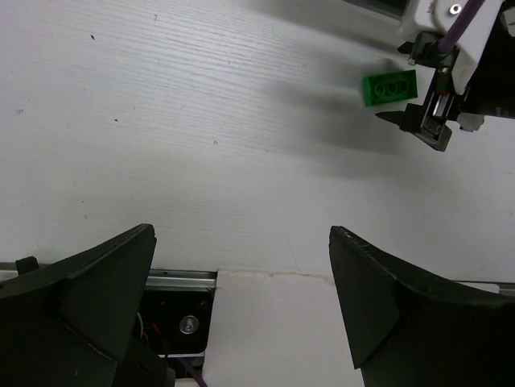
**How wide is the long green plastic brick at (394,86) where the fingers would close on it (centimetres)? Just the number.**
3.1

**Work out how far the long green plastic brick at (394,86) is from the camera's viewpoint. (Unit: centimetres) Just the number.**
34.9

